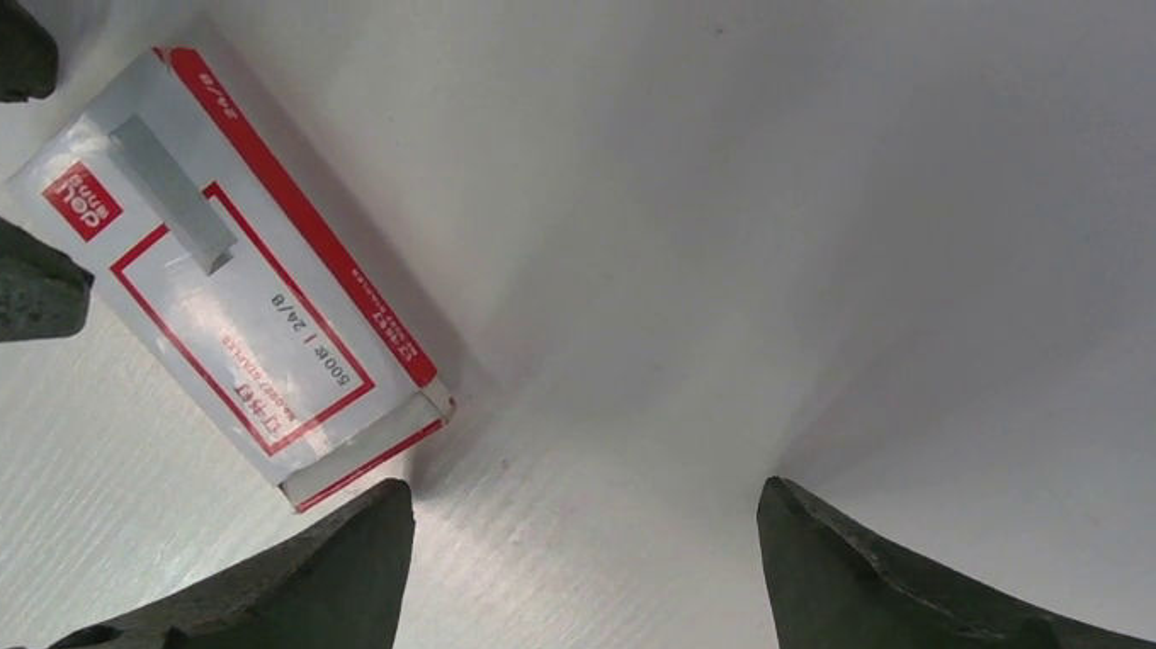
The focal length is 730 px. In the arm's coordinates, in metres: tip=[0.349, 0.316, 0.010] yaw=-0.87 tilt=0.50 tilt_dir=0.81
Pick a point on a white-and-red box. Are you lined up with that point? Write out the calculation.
White-and-red box: at (164, 194)
Going straight down, the gripper lands at: (584, 488)
Offset right in the picture: about -0.070 m
Offset up in the picture: about 0.059 m
Picture right, in the arm's axes = (cos(yaw), sin(yaw)) = (cos(-0.87), sin(-0.87)) = (0.645, -0.764)
Picture up, in the arm's axes = (-sin(yaw), cos(yaw)) = (0.764, 0.645)
Move = offset right * picture right + offset up * picture up = -0.070 * (0.645, -0.764) + 0.059 * (0.764, 0.645) = (0.000, 0.092) m
Target = tip + move = (0.349, 0.316) + (0.000, 0.092) = (0.349, 0.408) m
Length of the move = sqrt(0.000^2 + 0.092^2) = 0.092 m
Lined up (within 0.02 m)? 0.092 >= 0.02, so no
